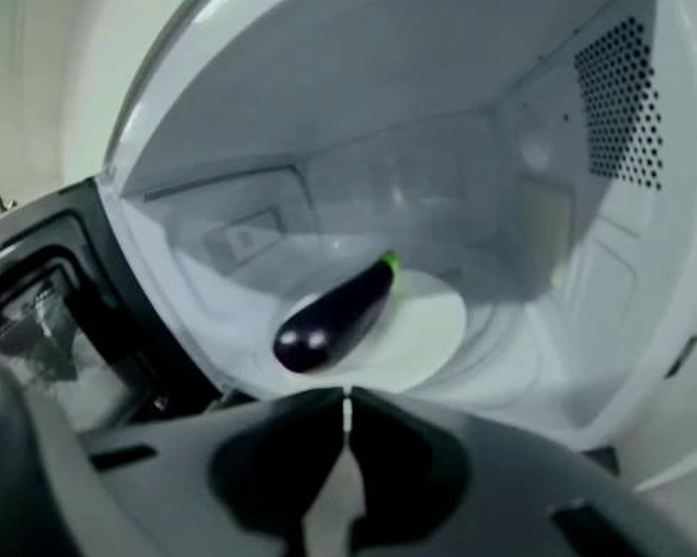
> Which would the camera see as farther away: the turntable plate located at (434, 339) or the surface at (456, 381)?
turntable plate located at (434, 339)
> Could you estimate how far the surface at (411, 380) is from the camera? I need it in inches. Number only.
5.4
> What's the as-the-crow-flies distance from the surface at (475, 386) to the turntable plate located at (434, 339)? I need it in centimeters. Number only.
4.6
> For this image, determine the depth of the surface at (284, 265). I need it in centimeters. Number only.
29.2
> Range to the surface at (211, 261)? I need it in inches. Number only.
8.1
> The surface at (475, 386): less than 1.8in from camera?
no
